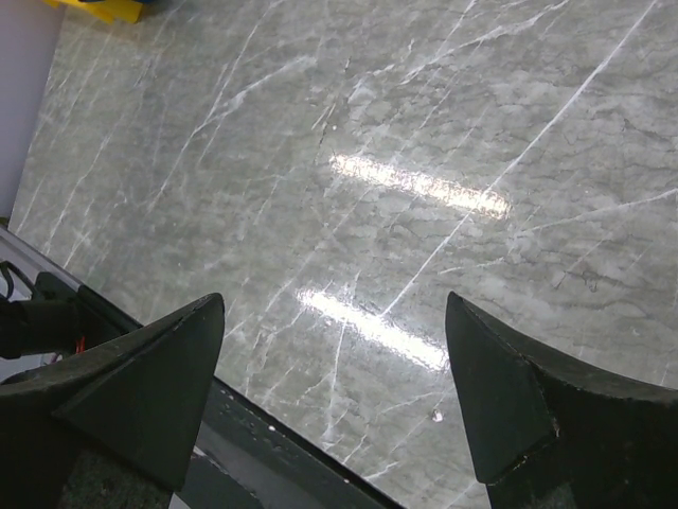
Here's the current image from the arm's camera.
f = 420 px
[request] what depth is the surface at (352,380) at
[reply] 33.1 centimetres
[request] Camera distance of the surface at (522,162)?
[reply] 28.4 centimetres
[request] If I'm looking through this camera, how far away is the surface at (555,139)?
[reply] 27.5 centimetres
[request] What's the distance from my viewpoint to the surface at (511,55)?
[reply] 29.3 centimetres
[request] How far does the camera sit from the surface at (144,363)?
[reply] 9.2 centimetres
